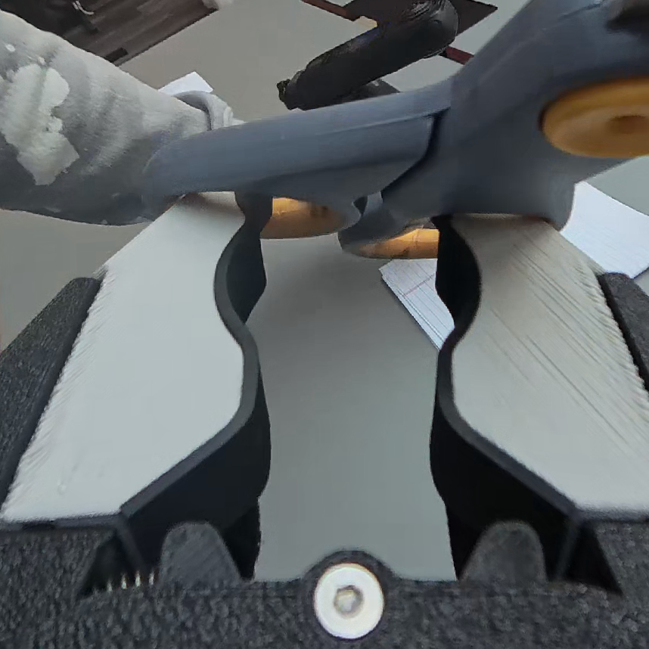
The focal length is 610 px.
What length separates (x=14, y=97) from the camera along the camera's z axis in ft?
1.162

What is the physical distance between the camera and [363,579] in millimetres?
59

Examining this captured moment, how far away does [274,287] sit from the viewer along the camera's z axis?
549 millimetres

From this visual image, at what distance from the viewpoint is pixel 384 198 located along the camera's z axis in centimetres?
10.6

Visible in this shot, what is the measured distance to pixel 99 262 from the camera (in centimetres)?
67.2
